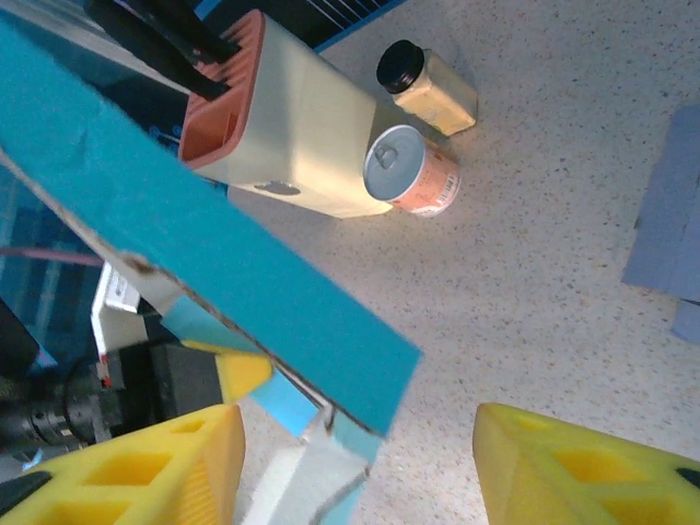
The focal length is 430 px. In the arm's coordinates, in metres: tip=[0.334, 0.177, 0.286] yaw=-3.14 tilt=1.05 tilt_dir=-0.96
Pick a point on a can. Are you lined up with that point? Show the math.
Can: at (409, 175)
Spot straight below the gripper: (659, 414)
Offset right in the image: about -0.138 m
Offset up in the image: about 0.207 m
Image right, in the arm's axes = (cos(yaw), sin(yaw)) = (cos(-3.14), sin(-3.14)) = (-1.000, -0.002)
Image up, in the arm's axes = (-sin(yaw), cos(yaw)) = (0.002, -1.000)
Move = offset right * image right + offset up * image up = -0.138 * (-1.000, -0.002) + 0.207 * (0.002, -1.000) = (0.138, -0.207) m
New position = tip + move = (0.334, 0.177) + (0.138, -0.207) = (0.472, -0.030) m
Distance to move = sqrt(0.138^2 + (-0.207)^2) = 0.249 m
Lined up (within 0.02 m)? 0.249 >= 0.02, so no
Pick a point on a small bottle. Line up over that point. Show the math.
Small bottle: at (421, 82)
Spot straight below the gripper: (659, 414)
Offset right in the image: about -0.097 m
Offset up in the image: about 0.268 m
Image right, in the arm's axes = (cos(yaw), sin(yaw)) = (cos(-3.14), sin(-3.14)) = (-1.000, -0.002)
Image up, in the arm's axes = (-sin(yaw), cos(yaw)) = (0.002, -1.000)
Move = offset right * image right + offset up * image up = -0.097 * (-1.000, -0.002) + 0.268 * (0.002, -1.000) = (0.098, -0.268) m
New position = tip + move = (0.334, 0.177) + (0.098, -0.268) = (0.432, -0.091) m
Distance to move = sqrt(0.098^2 + (-0.268)^2) = 0.285 m
Lined up before moving (within 0.02 m)? 0.285 >= 0.02, so no
